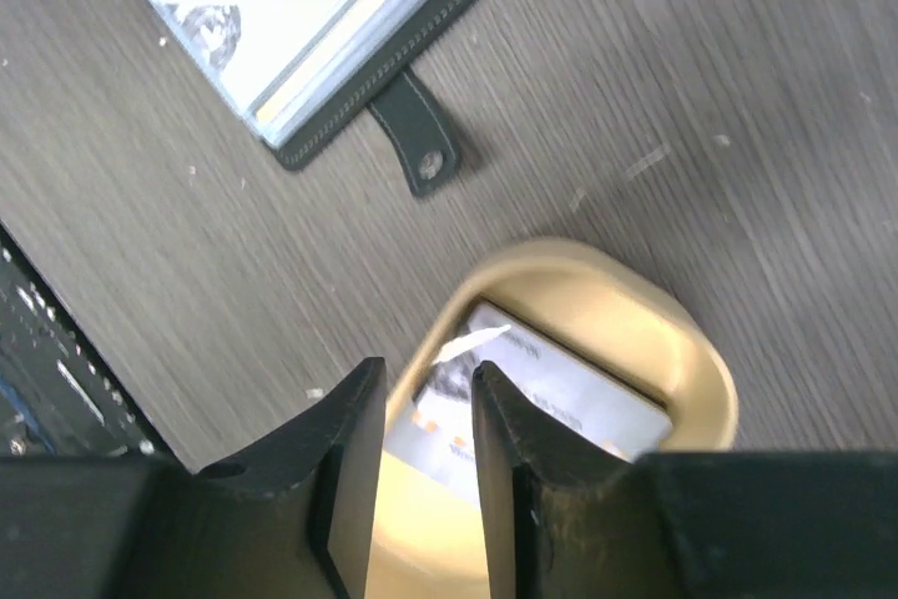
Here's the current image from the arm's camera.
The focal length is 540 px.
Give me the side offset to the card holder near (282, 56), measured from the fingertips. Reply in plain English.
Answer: The TCP must translate sideways to align with the card holder near (282, 56), by 5.1 centimetres to the left.
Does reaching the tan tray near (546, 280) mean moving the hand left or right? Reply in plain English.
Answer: To bring the tool in line with the tan tray, nudge it right.
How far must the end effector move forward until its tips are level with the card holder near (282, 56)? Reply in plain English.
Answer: Only counting the approach direction, the card holder near (282, 56) is forward of the fingertip plane by 10.7 centimetres.
